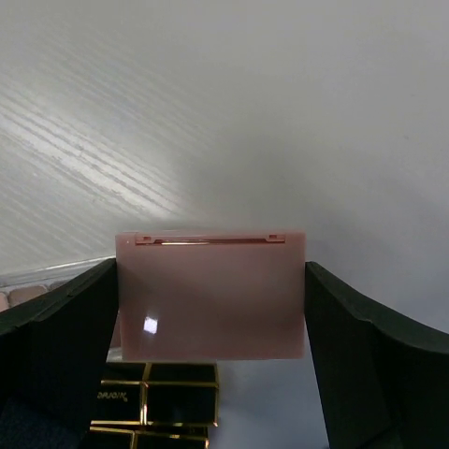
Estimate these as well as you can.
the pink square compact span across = 4.9 cm
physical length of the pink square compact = 7.0 cm
